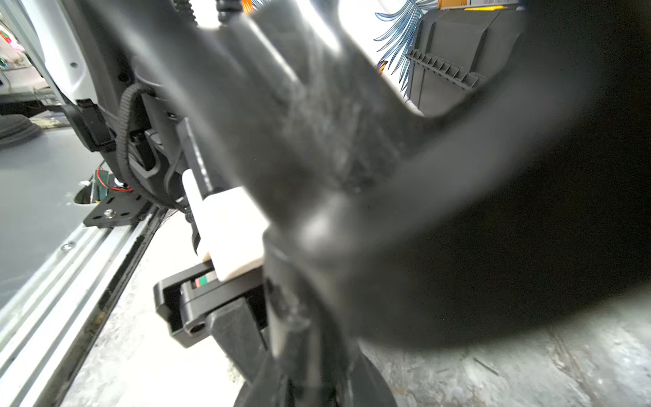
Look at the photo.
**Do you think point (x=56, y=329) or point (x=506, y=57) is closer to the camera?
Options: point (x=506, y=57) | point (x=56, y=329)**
point (x=56, y=329)

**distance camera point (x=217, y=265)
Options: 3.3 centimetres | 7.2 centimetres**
7.2 centimetres

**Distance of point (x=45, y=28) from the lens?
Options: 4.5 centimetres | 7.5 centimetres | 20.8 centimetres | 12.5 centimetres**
20.8 centimetres

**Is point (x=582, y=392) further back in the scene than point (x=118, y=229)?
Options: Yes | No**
No

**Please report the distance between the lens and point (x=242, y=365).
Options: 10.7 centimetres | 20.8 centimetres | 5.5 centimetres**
10.7 centimetres

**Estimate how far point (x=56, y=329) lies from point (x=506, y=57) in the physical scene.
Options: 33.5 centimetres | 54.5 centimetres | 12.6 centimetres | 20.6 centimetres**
54.5 centimetres

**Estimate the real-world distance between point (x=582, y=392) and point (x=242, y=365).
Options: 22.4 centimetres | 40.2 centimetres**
22.4 centimetres

